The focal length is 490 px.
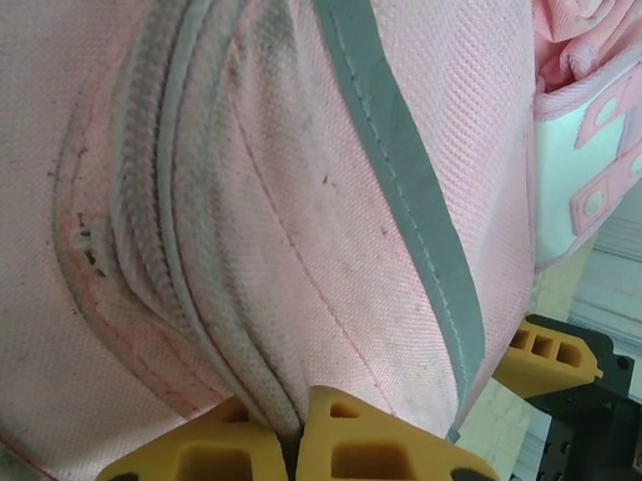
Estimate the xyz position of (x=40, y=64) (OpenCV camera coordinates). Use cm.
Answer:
(-4.0, -2.5, 6.6)

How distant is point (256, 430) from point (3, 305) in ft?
0.143

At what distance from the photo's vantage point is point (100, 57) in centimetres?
6.9

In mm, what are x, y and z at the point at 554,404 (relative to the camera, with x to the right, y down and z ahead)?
(121, 85, 261)

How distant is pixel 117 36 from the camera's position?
69 millimetres

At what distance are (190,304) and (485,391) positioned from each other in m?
0.485

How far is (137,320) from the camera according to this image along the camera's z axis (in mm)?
80

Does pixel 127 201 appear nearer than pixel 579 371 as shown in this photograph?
Yes

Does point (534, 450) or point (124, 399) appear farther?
point (534, 450)

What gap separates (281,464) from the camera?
0.215ft

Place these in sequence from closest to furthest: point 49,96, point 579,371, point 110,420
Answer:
1. point 49,96
2. point 110,420
3. point 579,371

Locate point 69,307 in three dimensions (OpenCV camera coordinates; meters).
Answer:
(-0.041, 0.011, 0.076)

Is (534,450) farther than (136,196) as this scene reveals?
Yes

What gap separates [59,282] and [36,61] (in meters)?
0.033

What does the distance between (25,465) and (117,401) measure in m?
0.018

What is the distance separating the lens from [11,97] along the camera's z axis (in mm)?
65

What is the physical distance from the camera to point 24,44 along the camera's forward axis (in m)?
0.064

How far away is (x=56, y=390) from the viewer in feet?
0.263

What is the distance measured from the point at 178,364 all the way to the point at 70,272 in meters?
0.026

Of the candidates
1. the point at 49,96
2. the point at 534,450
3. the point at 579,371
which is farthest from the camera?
the point at 534,450

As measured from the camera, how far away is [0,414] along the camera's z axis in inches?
3.00

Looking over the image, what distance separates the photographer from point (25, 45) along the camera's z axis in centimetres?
6.4
